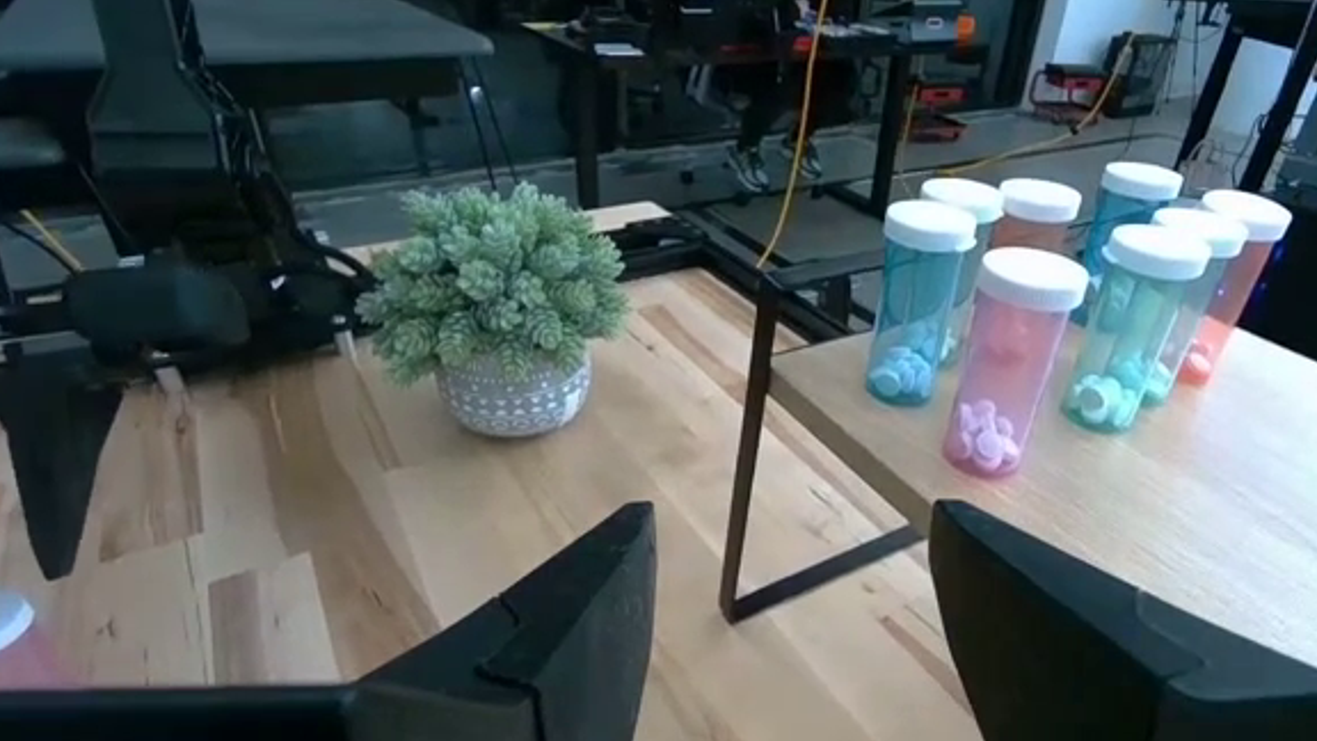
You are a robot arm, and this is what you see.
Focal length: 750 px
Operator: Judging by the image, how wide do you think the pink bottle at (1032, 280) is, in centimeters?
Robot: around 2.2 cm
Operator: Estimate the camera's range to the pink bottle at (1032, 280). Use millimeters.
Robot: around 182 mm
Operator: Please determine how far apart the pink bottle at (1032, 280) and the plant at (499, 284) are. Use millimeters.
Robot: around 285 mm
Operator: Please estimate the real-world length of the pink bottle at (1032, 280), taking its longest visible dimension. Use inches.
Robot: around 2.5 in
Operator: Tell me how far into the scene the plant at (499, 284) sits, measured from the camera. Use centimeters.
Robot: around 38.7 cm
